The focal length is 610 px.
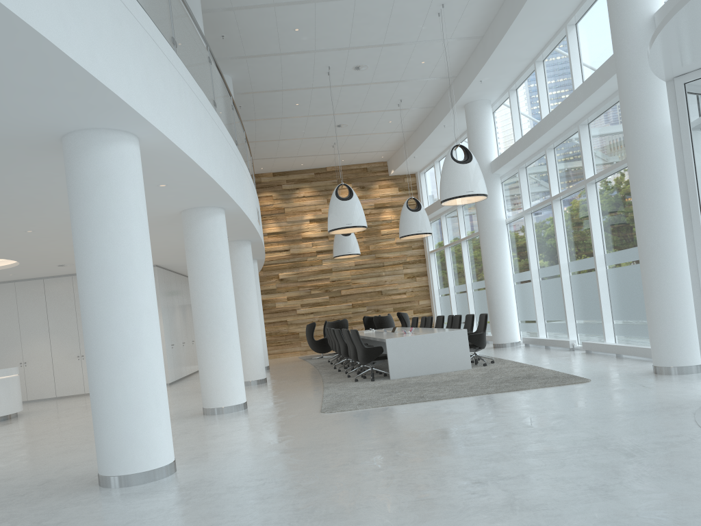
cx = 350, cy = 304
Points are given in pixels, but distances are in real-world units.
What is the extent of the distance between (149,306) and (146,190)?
278 centimetres

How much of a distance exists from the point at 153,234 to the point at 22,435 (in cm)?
395

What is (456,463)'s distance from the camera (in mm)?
4703

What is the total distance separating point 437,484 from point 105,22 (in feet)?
13.7

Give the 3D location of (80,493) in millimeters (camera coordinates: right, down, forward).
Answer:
(-2296, 1601, 5161)

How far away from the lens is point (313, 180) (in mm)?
22125

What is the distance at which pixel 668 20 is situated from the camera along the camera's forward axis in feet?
14.8

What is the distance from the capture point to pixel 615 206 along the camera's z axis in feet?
34.5

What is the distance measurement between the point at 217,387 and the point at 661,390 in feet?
19.3

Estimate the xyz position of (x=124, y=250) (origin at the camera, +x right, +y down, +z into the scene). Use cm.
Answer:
(-197, -48, 530)

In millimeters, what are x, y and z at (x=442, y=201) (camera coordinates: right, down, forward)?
(1689, -1908, 11134)

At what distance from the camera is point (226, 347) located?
29.8 feet

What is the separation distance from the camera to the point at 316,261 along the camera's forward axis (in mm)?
22019

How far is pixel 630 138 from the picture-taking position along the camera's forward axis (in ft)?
26.0

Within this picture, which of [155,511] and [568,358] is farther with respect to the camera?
[568,358]

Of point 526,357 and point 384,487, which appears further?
point 526,357

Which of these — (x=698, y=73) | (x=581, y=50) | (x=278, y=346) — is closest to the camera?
(x=698, y=73)

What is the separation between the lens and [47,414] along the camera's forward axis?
1185cm

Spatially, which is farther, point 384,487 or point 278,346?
point 278,346

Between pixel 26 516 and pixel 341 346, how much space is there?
9.17 metres

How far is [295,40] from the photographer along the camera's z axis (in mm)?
11894

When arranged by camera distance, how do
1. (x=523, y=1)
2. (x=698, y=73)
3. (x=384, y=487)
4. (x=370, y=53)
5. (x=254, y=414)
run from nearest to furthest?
(x=384, y=487) < (x=698, y=73) < (x=254, y=414) < (x=523, y=1) < (x=370, y=53)

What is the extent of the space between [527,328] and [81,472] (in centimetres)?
1178
